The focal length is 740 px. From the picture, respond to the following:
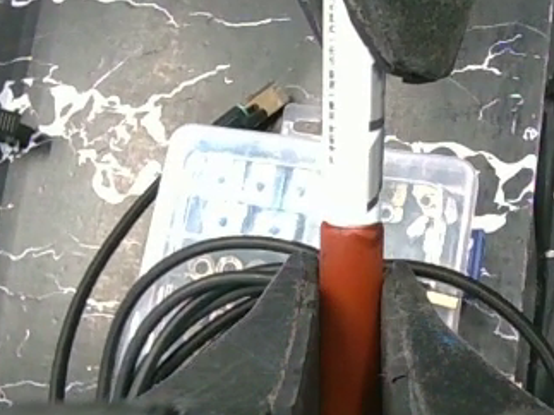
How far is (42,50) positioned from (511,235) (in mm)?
263

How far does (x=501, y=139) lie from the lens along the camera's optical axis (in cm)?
33.7

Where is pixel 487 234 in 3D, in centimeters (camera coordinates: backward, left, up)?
(-32.9, -9.6, -1.2)

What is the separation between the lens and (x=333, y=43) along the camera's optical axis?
0.113 m

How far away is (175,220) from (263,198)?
0.040 metres

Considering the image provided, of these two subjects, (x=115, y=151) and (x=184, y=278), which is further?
(x=115, y=151)

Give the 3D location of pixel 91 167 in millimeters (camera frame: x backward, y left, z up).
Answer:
(-386, 92, 21)

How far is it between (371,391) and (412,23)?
6.1 cm

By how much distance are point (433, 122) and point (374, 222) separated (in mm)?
238

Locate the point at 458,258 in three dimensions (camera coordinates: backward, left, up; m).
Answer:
(-0.290, -0.073, -0.020)

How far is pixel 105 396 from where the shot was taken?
0.318 m

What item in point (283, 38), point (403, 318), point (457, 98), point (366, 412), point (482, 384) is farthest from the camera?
point (283, 38)

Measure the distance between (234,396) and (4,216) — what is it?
33.9cm

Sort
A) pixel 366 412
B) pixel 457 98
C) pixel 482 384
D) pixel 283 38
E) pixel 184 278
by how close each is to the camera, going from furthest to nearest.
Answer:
pixel 283 38, pixel 457 98, pixel 184 278, pixel 366 412, pixel 482 384

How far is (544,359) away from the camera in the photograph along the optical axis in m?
0.266

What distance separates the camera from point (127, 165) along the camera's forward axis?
382 mm

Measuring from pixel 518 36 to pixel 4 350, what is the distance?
0.957 ft

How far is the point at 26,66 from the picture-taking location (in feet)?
1.340

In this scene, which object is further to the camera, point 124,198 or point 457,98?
point 124,198

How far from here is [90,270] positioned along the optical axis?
13.39 inches

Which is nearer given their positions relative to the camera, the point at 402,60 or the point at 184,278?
the point at 402,60

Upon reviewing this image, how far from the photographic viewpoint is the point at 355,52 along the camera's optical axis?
11.2 cm

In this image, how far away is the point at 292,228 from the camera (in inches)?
13.34
